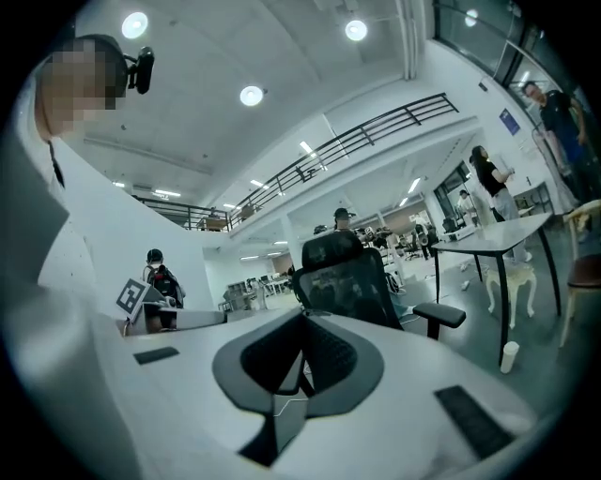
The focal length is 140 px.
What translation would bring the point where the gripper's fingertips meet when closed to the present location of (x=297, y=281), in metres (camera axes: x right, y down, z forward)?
(-0.015, 0.205, 0.694)

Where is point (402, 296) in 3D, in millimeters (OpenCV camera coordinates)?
(1756, 1034, 2047)

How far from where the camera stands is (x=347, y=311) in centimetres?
69.5

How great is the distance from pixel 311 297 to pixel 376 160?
119.18 inches

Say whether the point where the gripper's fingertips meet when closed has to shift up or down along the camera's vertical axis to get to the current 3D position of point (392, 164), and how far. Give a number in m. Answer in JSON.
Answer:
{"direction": "up", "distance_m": 1.614}

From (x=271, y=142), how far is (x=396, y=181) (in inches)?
159.65

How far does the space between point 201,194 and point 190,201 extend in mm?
1392

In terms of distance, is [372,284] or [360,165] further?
[360,165]

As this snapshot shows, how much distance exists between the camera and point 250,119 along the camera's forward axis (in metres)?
3.970

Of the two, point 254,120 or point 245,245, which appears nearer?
point 254,120

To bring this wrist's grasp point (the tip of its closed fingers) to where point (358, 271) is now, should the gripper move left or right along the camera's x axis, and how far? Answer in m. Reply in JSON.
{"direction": "right", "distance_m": 0.332}

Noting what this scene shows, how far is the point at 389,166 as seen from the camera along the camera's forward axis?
2565 mm

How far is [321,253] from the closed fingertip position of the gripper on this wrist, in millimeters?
718

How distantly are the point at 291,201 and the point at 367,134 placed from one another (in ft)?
8.218

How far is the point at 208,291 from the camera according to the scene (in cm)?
228.5

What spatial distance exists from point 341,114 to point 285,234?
12.197ft

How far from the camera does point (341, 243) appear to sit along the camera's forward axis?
0.799m

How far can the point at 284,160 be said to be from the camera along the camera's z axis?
233.10 inches

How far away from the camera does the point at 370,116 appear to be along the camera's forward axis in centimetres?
275.3

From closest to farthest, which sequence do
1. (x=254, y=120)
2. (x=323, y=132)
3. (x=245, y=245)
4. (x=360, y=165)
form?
(x=360, y=165), (x=254, y=120), (x=323, y=132), (x=245, y=245)

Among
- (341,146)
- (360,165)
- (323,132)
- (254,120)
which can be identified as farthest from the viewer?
(323,132)

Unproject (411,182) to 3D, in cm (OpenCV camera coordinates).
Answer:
(365.6, -181.8, 381.4)

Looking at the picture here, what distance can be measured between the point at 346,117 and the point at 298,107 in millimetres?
1547

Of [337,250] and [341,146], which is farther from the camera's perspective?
[341,146]

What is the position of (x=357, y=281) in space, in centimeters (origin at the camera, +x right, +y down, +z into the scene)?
(31.6, 25.0, 74.6)

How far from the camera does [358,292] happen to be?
0.722 metres

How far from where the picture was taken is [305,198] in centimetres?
335.2
